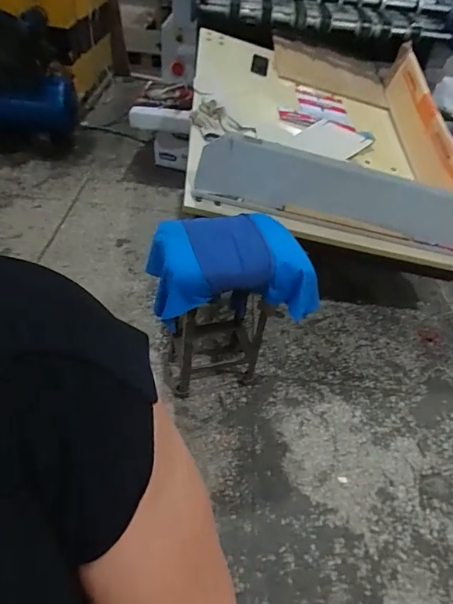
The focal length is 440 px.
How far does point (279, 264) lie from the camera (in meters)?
1.042

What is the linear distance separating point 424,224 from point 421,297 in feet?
1.693

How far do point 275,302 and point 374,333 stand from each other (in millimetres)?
738

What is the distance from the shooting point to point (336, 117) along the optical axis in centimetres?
180.7

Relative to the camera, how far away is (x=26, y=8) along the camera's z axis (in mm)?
2199

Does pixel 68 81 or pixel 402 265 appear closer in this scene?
pixel 402 265

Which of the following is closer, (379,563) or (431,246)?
(379,563)

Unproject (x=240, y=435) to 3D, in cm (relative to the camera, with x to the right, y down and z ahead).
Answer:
(4.1, 40.2, 131.6)

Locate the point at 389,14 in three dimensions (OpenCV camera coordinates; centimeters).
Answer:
(72.7, -128.2, 194.7)

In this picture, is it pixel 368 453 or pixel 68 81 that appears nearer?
pixel 368 453

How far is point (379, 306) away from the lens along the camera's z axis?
1.806 meters

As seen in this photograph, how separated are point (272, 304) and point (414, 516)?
0.708 m

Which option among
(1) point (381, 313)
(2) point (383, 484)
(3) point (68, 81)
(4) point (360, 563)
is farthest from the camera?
(3) point (68, 81)

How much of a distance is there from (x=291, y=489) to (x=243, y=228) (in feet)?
2.413

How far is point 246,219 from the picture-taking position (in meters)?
1.156

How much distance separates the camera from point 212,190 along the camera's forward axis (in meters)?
1.260

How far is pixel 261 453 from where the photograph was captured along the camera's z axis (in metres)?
1.286

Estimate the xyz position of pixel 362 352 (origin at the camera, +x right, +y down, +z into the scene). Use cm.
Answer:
(50.0, 18.7, 160.6)

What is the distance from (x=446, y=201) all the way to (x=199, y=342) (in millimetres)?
912

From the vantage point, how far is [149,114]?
205.0 centimetres

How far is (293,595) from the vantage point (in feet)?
3.407

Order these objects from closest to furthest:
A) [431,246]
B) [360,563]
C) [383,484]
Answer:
[360,563] → [383,484] → [431,246]

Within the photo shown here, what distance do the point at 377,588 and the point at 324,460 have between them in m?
0.333
